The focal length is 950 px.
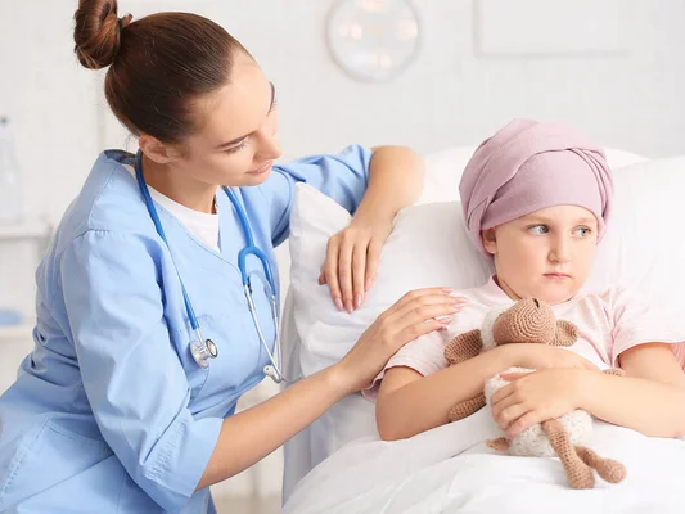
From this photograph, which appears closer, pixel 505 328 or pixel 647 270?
pixel 505 328

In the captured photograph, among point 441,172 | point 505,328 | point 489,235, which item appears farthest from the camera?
point 441,172

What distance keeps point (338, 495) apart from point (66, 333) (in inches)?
17.9

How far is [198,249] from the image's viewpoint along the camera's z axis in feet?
4.84

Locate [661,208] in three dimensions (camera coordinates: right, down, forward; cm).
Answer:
(56, -8, 166)

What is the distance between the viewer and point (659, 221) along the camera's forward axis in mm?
1650

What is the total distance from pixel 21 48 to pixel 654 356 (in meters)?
2.39

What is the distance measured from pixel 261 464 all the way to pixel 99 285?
1.74 metres

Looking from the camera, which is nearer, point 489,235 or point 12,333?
point 489,235

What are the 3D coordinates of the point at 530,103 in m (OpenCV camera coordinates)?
(0.60, -0.49, 3.04)

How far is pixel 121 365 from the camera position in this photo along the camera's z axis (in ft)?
4.21

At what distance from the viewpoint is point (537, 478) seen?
1.14 m

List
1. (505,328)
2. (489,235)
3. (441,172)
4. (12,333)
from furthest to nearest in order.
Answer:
(12,333) → (441,172) → (489,235) → (505,328)

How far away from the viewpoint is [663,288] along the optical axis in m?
1.60

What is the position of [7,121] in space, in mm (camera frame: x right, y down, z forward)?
(-1069, -432, 3056)

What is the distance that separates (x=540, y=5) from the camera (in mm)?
2980

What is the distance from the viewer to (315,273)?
167cm

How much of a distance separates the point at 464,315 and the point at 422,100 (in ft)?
5.37

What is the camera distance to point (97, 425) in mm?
1433

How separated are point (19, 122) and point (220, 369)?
197cm

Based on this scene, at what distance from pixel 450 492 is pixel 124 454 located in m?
0.48

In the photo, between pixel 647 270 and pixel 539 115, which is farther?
pixel 539 115

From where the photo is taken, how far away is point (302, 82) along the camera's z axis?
9.87 ft
